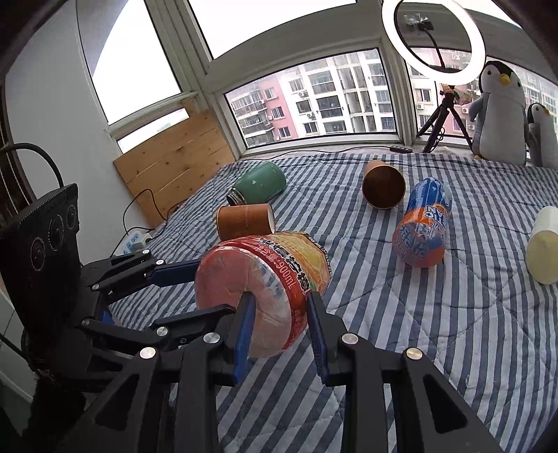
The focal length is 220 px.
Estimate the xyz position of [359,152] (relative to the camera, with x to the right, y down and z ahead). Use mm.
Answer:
(231, -262, 559)

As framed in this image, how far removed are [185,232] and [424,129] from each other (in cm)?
70.3

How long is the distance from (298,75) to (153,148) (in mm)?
542

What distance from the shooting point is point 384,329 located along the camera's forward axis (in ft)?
0.596

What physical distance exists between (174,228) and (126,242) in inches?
6.89

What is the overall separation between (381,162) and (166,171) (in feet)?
2.150

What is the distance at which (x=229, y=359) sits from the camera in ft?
0.235

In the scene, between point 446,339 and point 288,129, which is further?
point 288,129

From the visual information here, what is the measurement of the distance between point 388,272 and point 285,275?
0.169 meters

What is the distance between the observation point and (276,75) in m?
0.587

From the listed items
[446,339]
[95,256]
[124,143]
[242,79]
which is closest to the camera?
[446,339]

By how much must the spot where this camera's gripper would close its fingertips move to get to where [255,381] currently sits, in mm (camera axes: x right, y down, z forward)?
(-25, 103, 54)

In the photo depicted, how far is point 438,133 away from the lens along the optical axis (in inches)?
14.36

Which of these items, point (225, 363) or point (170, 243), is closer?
point (225, 363)

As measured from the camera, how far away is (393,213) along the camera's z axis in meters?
0.304

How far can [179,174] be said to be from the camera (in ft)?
2.239

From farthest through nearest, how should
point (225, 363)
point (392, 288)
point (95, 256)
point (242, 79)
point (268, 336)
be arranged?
point (242, 79) > point (95, 256) > point (392, 288) > point (268, 336) > point (225, 363)

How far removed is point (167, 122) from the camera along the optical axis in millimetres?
649

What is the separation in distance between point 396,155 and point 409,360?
1.707 ft

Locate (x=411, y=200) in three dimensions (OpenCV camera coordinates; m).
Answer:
(0.170, -0.054, 0.238)

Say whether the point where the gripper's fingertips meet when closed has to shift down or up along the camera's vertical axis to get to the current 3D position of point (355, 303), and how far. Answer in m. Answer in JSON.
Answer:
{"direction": "down", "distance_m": 0.030}

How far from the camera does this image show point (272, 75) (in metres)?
0.592

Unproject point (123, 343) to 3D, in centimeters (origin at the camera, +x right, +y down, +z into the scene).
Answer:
(-8.8, 5.7, 8.7)

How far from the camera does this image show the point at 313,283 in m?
0.134

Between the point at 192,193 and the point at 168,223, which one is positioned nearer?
the point at 168,223

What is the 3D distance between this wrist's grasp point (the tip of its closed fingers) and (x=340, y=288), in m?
0.131

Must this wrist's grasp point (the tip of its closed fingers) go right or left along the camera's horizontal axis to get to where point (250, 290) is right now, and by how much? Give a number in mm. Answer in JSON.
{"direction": "left", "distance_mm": 18}
